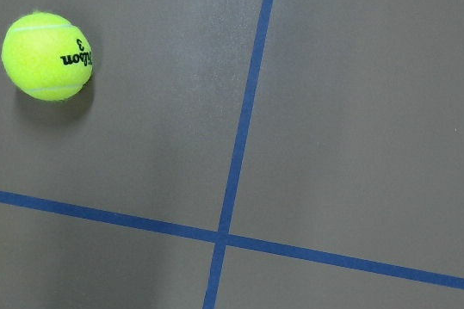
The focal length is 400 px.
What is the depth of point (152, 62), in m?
0.370
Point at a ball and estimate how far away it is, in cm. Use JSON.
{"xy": [47, 53], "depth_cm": 30.0}
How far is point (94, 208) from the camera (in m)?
0.351
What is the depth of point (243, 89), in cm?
37.4
